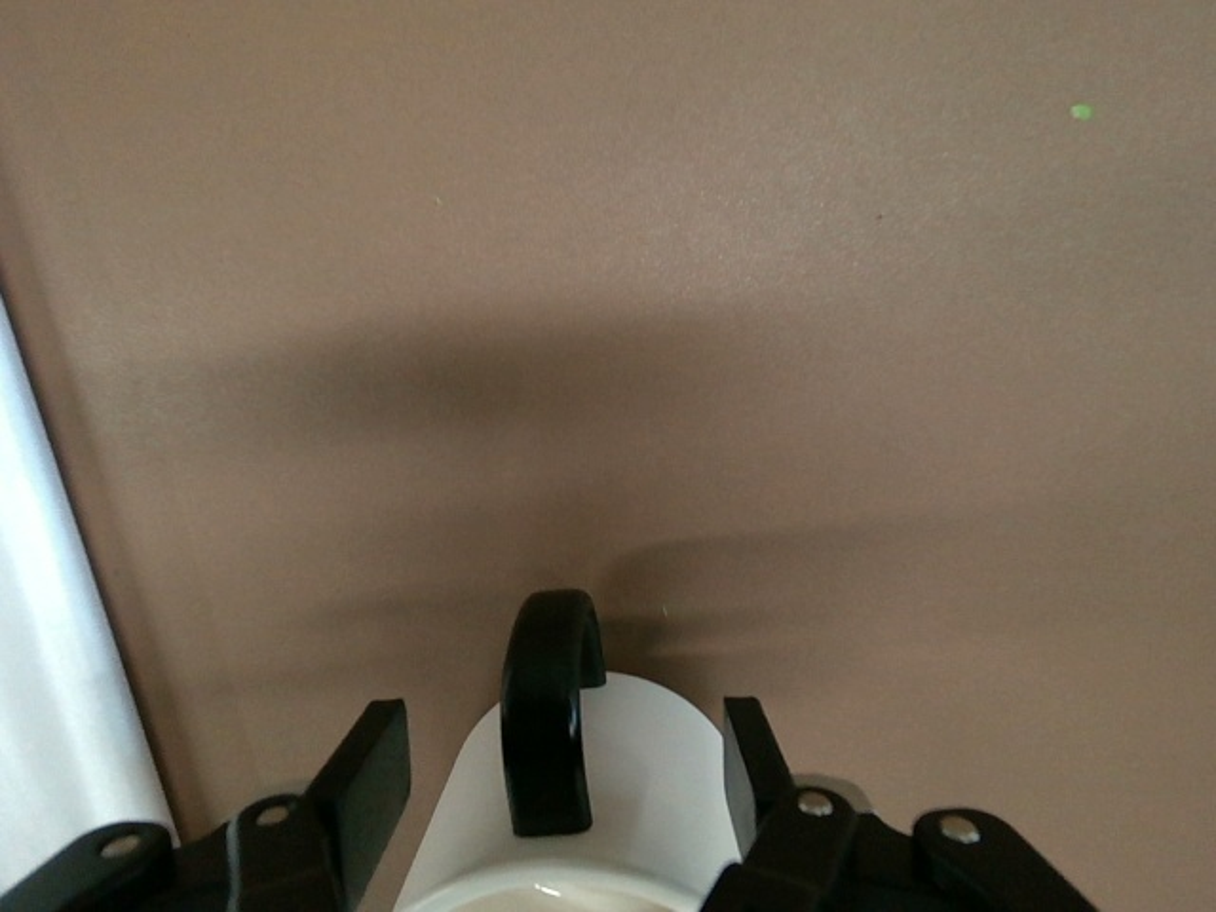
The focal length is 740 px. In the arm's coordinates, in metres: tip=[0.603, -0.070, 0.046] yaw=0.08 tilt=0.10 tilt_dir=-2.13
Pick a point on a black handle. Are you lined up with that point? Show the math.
Black handle: at (551, 711)
Where the gripper would land: (564, 726)
Gap right in the picture ≈ -0.001 m
Gap up in the picture ≈ 0.012 m
Picture right, in the arm's axes = (cos(yaw), sin(yaw)) = (cos(0.08), sin(0.08)) = (0.997, 0.080)
Picture up, in the arm's axes = (-sin(yaw), cos(yaw)) = (-0.080, 0.997)
Move = gap right · picture right + gap up · picture up = -0.001 · (0.997, 0.080) + 0.012 · (-0.080, 0.997) = (-0.002, 0.012) m
Goal = tip + move = (0.603, -0.070) + (-0.002, 0.012) = (0.601, -0.058) m
Distance to move = √((-0.002)² + 0.012²) = 0.012 m
Lined up (within 0.02 m)? 0.012 < 0.02, so yes
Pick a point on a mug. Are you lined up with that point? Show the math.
Mug: at (645, 798)
Where the gripper would land: (564, 726)
Gap right in the picture ≈ 0.017 m
Gap up in the picture ≈ -0.020 m
Picture right, in the arm's axes = (cos(yaw), sin(yaw)) = (cos(0.08), sin(0.08)) = (0.997, 0.080)
Picture up, in the arm's axes = (-sin(yaw), cos(yaw)) = (-0.080, 0.997)
Move = gap right · picture right + gap up · picture up = 0.017 · (0.997, 0.080) + (-0.020) · (-0.080, 0.997) = (0.019, -0.019) m
Goal = tip + move = (0.603, -0.070) + (0.019, -0.019) = (0.622, -0.089) m
Distance to move = √(0.019² + (-0.019)²) = 0.027 m
Lined up (within 0.02 m)? 0.027 ≥ 0.02, so no
